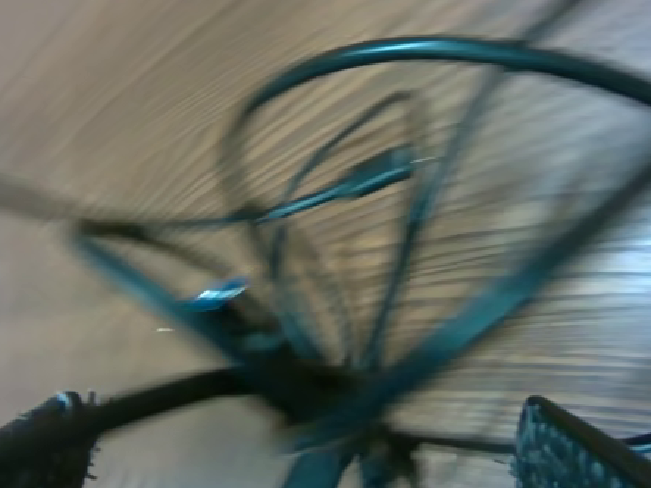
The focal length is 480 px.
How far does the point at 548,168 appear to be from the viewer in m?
0.21

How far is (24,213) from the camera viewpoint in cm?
65.9

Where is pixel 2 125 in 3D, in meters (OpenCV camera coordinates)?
(-0.534, -0.195, 0.766)

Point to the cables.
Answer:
[285, 372]

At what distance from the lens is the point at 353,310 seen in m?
0.28

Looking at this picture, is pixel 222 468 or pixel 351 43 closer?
pixel 351 43

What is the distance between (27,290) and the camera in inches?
24.79

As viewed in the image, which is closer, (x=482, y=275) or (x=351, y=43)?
(x=482, y=275)

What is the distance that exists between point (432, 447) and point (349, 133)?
180mm

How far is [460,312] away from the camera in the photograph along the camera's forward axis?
23.5cm

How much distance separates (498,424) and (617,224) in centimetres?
10.2

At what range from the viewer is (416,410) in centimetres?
24.7

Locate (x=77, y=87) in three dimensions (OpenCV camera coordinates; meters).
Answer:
(-0.301, -0.190, 0.566)

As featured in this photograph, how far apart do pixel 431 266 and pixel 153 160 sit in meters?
0.30

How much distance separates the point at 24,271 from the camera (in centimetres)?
64.3

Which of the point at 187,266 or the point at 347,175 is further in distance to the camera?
the point at 187,266

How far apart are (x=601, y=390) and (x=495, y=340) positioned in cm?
4.6

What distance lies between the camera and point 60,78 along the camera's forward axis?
605mm
